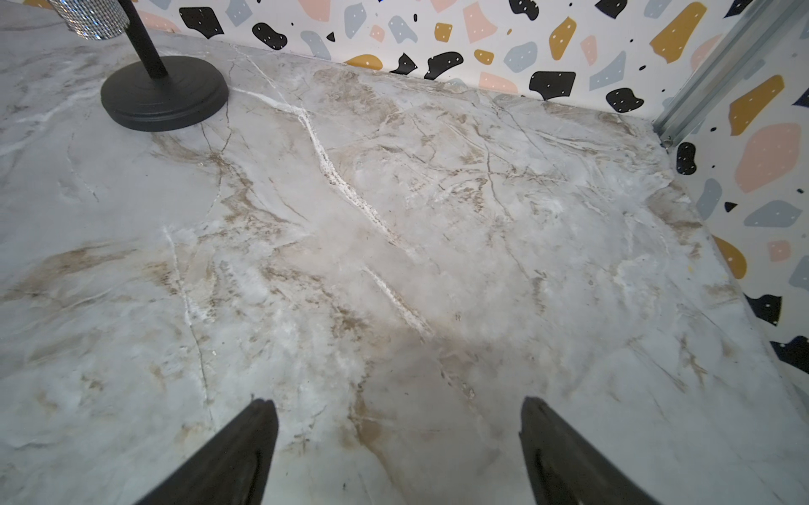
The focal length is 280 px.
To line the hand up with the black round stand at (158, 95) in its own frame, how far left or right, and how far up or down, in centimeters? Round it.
The gripper should go 24 centimeters to the left and 9 centimeters up.

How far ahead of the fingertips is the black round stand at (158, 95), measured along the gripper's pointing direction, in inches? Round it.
Close to 10 inches.

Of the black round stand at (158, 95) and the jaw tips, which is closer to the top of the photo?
The black round stand at (158, 95) is nearer the top of the photo than the jaw tips.

